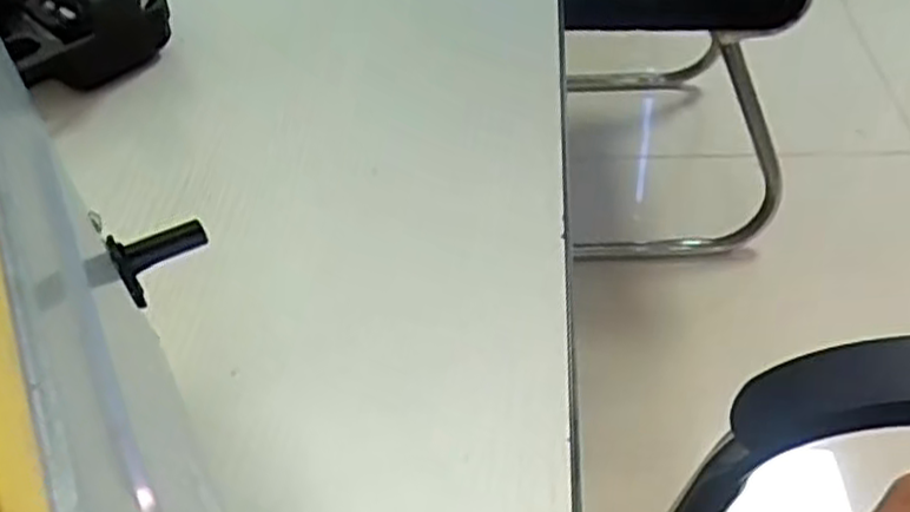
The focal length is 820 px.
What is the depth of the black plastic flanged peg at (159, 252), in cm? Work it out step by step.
Endpoints: (119, 275), (205, 230)
Real size ≈ 2.8 cm
Size in pixels = √((205 − 119)² + (275 − 230)²) = 97 px
Depth = focal length × real size ÷ size in pixels = 820 × 2.8 ÷ 97 = 23.7 cm
